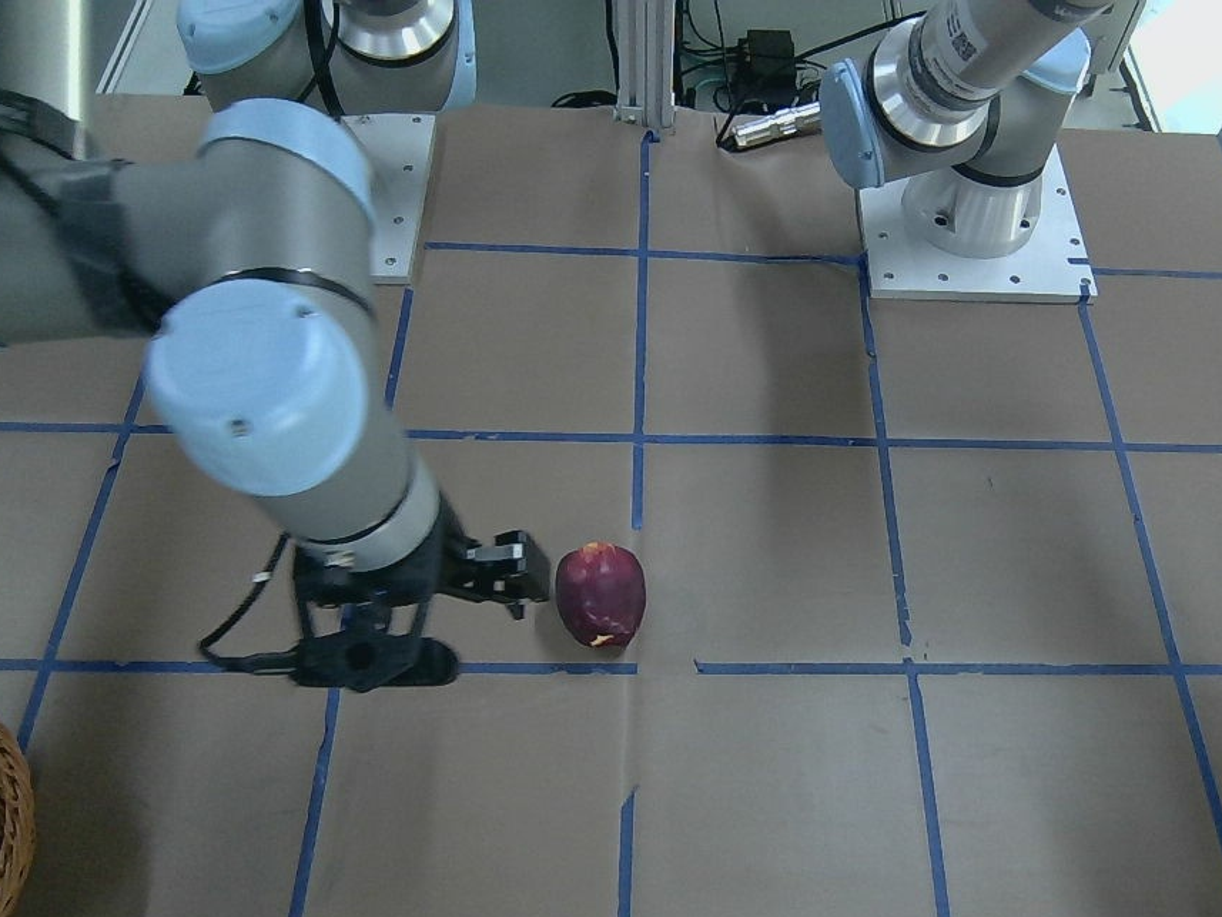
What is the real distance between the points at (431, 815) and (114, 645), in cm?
31.4
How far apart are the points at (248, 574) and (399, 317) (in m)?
0.32
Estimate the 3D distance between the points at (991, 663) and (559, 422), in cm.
46.7
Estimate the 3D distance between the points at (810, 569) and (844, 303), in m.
0.33
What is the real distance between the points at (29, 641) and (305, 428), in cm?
62.1
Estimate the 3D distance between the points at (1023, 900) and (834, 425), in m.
0.46
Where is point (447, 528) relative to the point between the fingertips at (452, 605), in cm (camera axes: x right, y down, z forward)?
3.3, -5.4, -13.9
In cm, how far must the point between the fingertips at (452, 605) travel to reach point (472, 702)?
17.4
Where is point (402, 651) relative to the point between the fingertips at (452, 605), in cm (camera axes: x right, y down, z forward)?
2.2, 0.8, -18.2
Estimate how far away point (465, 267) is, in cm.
106.7
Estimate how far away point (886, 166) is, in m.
0.92
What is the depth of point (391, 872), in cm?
76.4
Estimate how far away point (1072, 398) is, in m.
1.03
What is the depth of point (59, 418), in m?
0.95
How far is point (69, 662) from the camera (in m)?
0.83
